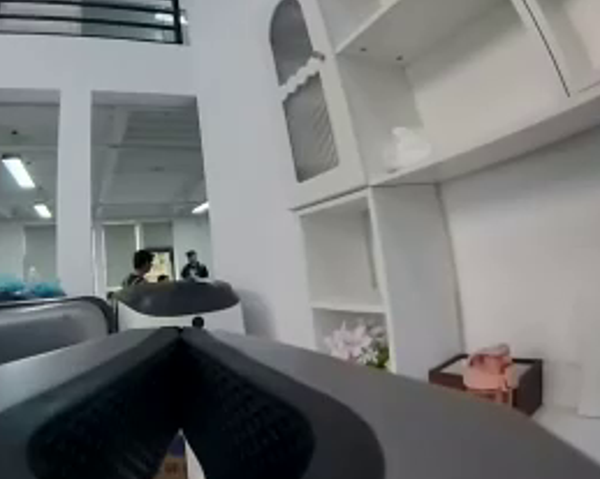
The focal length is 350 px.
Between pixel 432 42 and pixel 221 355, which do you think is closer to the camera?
pixel 221 355

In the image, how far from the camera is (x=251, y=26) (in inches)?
59.20

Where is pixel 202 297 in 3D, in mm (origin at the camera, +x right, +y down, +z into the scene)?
(-393, 253, 1461)

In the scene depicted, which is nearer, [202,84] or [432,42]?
[432,42]

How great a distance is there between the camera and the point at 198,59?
7.220 feet

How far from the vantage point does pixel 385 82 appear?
0.852 meters

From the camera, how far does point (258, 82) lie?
1523 mm

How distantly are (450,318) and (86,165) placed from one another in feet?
6.517

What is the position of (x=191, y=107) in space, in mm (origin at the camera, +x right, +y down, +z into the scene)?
(-787, -979, 2402)

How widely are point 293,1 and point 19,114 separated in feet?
9.274

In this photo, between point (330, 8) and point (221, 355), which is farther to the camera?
point (330, 8)

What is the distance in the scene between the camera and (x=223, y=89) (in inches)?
73.29

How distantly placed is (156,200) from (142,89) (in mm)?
2598

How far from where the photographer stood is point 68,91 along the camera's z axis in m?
1.777

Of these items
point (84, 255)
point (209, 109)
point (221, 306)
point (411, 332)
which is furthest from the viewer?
point (209, 109)

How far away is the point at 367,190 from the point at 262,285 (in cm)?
102.4

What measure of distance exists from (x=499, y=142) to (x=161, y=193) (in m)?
4.447

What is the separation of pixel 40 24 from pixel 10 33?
1.399ft

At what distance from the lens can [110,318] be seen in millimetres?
122

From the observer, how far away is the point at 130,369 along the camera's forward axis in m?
0.082

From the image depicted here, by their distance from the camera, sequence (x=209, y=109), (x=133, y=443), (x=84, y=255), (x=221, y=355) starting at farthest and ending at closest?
(x=209, y=109) > (x=84, y=255) > (x=221, y=355) > (x=133, y=443)

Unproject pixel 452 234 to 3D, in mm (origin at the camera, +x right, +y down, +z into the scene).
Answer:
(372, -1, 888)

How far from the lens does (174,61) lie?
2207 mm
